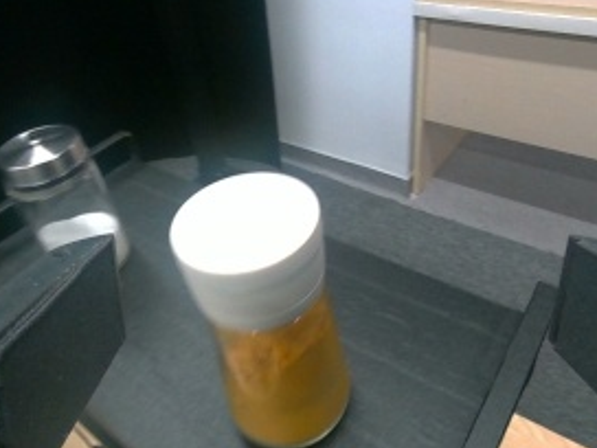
Relative to the light desk at pixel column 595, row 80, the spot at pixel column 455, row 222 is further back by 0.56 m.
Of the spot at pixel column 148, row 198 and the spot at pixel column 60, row 161, the lower depth value goes to the spot at pixel column 60, row 161.
The 3D distance between the light desk at pixel column 595, row 80 and the spot at pixel column 88, row 80 comes to 1.32 m.
As far as I can tell, the spot at pixel column 88, row 80 is 0.97 m from the camera.
In this photo, of the spot at pixel column 389, row 60 and the spot at pixel column 532, row 168, the more distant one is the spot at pixel column 532, row 168.
The actual distance between the spot at pixel column 532, row 168 and the spot at pixel column 455, row 222 is close to 0.50 m.
From the lens, the spot at pixel column 422, row 176 is about 2.02 m away.
From the spot at pixel column 60, row 161 to the spot at pixel column 148, row 198 it is 0.12 m.
